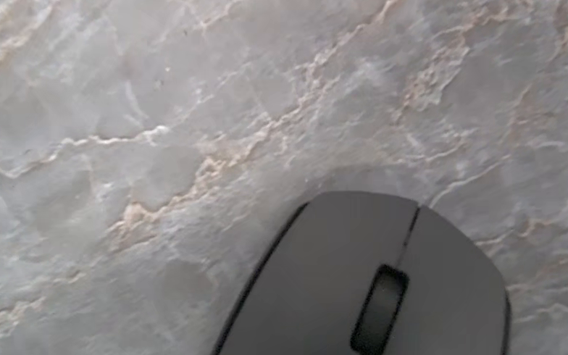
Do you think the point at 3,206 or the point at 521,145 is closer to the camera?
The point at 521,145.
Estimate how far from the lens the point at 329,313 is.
Its depth is about 10.0 centimeters.
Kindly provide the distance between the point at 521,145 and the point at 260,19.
Approximately 7.5 centimeters.
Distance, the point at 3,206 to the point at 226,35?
Somewhere around 7.6 centimeters.
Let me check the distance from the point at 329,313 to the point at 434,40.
About 7.1 centimeters apart.
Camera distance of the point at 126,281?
It's 13.2 centimeters away.
